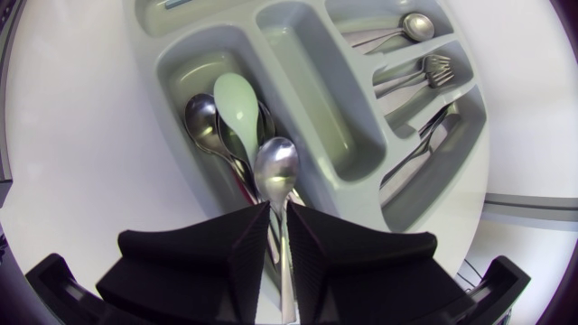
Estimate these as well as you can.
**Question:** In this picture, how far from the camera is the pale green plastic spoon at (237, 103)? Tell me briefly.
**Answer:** It's about 112 mm away.

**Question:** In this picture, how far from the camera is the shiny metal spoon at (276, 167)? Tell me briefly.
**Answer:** It's about 108 mm away.

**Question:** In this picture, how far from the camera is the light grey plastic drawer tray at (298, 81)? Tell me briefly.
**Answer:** It's about 142 mm away.

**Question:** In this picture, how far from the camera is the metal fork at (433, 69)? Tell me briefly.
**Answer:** It's about 198 mm away.

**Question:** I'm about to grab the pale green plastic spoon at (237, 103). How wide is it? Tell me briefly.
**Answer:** About 20 mm, judging by the image.

